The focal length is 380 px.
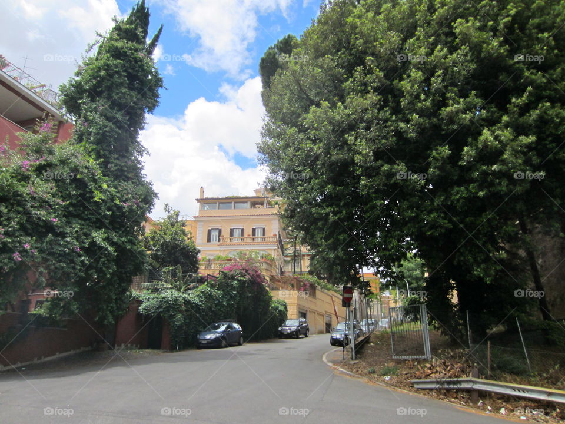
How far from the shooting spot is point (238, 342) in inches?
846

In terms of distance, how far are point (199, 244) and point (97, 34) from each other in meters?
28.4

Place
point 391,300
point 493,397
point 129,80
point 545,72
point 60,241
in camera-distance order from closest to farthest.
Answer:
point 493,397 → point 545,72 → point 60,241 → point 129,80 → point 391,300

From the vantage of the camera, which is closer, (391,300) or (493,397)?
(493,397)

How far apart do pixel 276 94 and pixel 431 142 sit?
7.56m

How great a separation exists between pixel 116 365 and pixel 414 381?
9.77 m

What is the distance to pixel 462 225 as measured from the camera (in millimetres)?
10305

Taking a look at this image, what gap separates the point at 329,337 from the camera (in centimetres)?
3344

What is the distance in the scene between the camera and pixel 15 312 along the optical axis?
43.3ft

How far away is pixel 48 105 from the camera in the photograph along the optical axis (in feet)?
72.4

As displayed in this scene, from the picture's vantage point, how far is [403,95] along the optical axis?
11.5 metres

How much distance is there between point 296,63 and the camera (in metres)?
14.2

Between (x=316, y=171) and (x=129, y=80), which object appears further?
(x=129, y=80)

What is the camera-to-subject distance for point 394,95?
1205 cm

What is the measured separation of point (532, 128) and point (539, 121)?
1.14 ft

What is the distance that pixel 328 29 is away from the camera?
13625mm

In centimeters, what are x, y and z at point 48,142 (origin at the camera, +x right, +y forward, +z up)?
(-862, 1391, 255)

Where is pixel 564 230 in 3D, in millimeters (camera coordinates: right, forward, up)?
(9156, 12273, -603)

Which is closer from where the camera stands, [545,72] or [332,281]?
[545,72]

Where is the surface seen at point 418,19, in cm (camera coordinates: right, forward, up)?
(415, 1149, 587)

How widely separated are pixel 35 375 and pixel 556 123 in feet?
52.0

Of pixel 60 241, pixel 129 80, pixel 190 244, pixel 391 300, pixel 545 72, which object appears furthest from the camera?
pixel 391 300

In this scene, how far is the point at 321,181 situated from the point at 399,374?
6.19 meters
